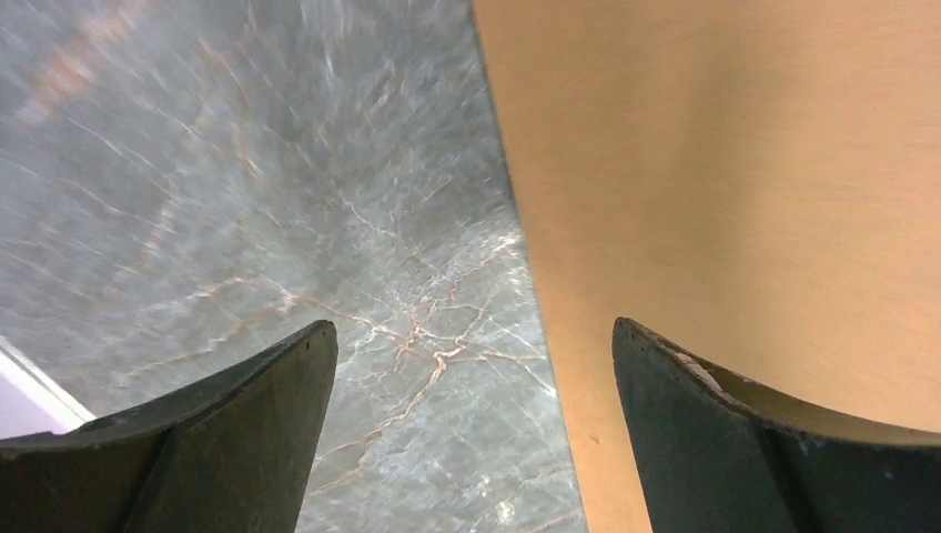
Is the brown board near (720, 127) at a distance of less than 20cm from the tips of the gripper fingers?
Yep.
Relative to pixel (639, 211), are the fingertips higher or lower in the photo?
Lower.
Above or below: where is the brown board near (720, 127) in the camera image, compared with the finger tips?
Above.
